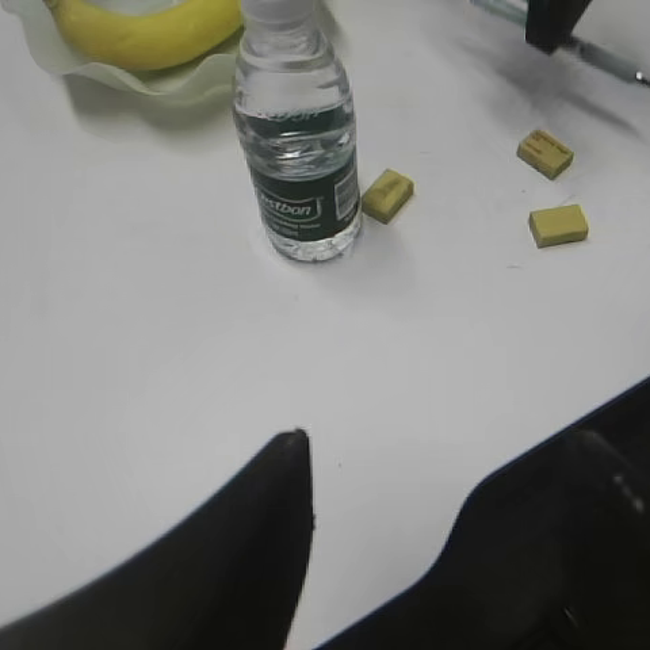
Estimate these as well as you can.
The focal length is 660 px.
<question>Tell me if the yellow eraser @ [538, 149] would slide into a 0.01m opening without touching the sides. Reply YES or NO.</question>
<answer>NO</answer>
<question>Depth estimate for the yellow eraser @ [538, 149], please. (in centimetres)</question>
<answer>That's 43.7cm.</answer>
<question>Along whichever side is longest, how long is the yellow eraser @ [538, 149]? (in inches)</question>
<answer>It comes to about 1.3in.</answer>
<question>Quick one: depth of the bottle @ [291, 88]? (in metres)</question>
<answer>It's 0.295m away.</answer>
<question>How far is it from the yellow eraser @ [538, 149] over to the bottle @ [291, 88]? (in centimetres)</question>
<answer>Around 19.6cm, point to point.</answer>
